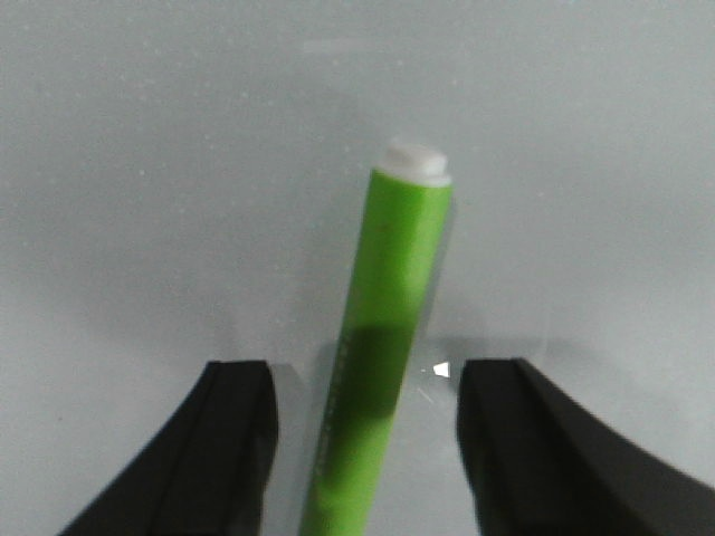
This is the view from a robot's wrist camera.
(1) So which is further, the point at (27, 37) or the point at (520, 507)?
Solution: point at (27, 37)
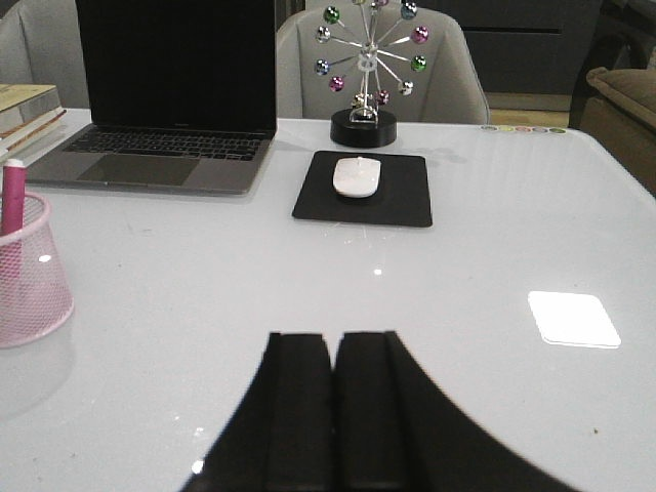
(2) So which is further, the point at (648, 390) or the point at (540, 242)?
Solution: point at (540, 242)
